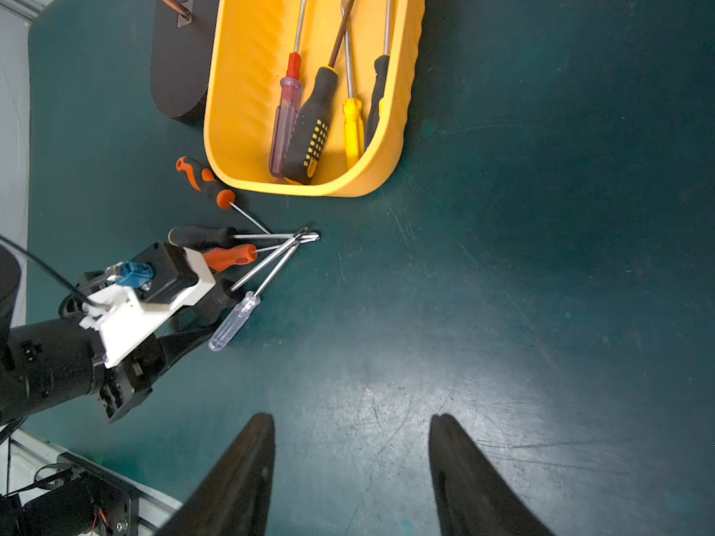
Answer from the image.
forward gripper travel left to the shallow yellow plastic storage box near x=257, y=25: 26.6 cm
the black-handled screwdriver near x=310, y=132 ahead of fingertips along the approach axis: 21.6 cm
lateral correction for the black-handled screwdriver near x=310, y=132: Left
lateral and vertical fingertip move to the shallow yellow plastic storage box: Left 7.6 cm; up 14.6 cm
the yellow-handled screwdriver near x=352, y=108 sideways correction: Right 0.9 cm
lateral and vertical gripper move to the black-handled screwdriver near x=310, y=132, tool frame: Left 2.6 cm; up 6.6 cm
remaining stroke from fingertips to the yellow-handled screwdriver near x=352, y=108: 21.2 cm
